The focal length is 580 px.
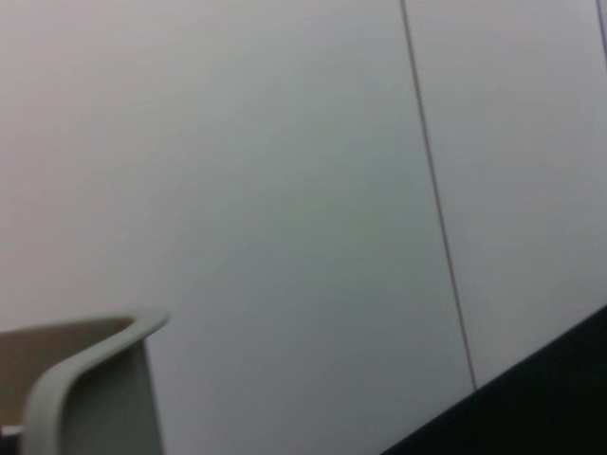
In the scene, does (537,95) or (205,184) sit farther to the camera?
(537,95)

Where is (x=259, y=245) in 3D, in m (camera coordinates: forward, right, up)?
(0.407, -0.027, -0.011)

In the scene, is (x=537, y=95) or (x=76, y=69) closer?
(x=76, y=69)

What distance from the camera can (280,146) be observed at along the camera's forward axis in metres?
0.422

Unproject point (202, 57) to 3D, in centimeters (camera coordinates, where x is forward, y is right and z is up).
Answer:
(39.3, -6.4, 11.7)

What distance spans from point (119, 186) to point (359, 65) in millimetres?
226

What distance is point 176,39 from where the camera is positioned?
384mm

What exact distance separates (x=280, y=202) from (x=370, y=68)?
14.9cm

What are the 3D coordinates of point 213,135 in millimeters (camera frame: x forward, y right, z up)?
(394, -57, 65)

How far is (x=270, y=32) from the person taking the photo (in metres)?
0.427

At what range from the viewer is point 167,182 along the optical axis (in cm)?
37.4

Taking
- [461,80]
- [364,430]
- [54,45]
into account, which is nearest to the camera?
[54,45]

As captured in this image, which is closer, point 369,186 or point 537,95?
point 369,186

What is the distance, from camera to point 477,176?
1.821ft

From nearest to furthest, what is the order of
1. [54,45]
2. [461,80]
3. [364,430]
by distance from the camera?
[54,45]
[364,430]
[461,80]

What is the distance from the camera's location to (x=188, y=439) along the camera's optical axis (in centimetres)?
37.4

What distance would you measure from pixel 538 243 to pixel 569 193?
83 millimetres

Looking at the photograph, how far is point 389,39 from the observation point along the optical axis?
49.9 cm

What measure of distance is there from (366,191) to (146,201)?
7.22 inches

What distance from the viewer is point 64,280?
1.105ft

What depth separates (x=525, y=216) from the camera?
595 millimetres

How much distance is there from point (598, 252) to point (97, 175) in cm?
56.4

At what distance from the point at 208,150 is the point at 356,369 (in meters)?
0.205
